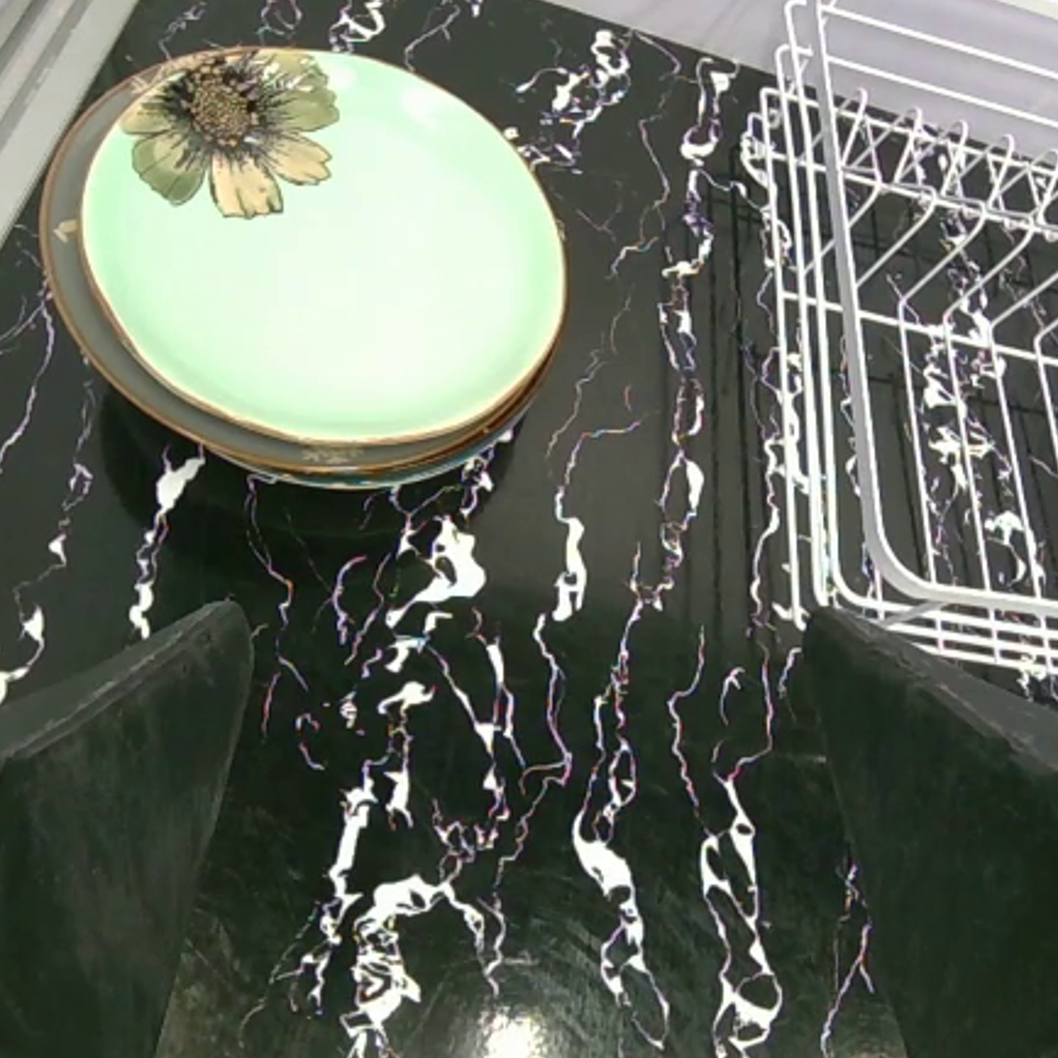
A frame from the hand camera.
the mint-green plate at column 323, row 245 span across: 19.4 centimeters
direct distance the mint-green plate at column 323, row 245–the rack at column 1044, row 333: 44.6 centimeters
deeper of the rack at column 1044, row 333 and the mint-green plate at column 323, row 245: The rack
